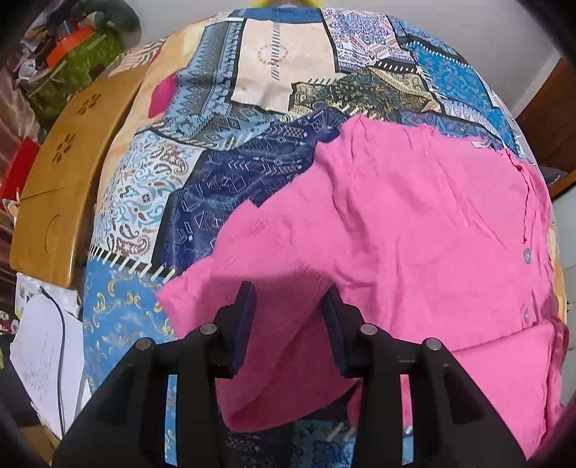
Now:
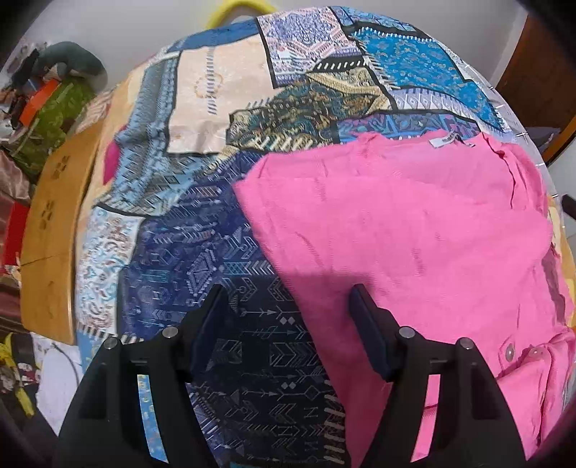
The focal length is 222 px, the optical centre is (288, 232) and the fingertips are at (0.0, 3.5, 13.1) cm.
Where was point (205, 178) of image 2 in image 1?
[290, 123]
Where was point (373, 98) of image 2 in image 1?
[426, 100]
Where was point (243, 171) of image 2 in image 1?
[329, 124]
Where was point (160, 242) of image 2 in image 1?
[234, 167]
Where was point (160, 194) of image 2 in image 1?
[222, 133]
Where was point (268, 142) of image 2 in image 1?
[348, 108]
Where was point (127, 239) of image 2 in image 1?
[185, 164]
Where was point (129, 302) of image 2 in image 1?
[179, 227]
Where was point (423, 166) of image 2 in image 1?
[467, 158]
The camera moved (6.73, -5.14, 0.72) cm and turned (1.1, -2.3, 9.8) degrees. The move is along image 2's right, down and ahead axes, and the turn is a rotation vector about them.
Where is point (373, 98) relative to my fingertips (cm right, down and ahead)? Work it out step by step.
Match in image 1: (426, 100)
Lens distortion: too large to triangulate
Depth ≈ 21.1 cm
Right of the camera ≈ 9.9 cm
Down from the camera ≈ -15.7 cm
Offset = (right, down, depth) - fingertips = (9.9, -15.7, 21.1) - (0.0, 3.5, 13.1) = (9.9, -19.2, 8.0) cm
Between the fingers? no
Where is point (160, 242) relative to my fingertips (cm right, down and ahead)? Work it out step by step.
Match in image 1: (234, 167)
Lens distortion: too large to triangulate
Depth ≈ 17.7 cm
Right of the camera ≈ -11.7 cm
Down from the camera ≈ 0.9 cm
Offset = (right, down, depth) - fingertips = (-11.7, 0.9, 17.7) - (0.0, 3.5, 13.1) = (-11.7, -2.6, 4.6) cm
Between the fingers? no
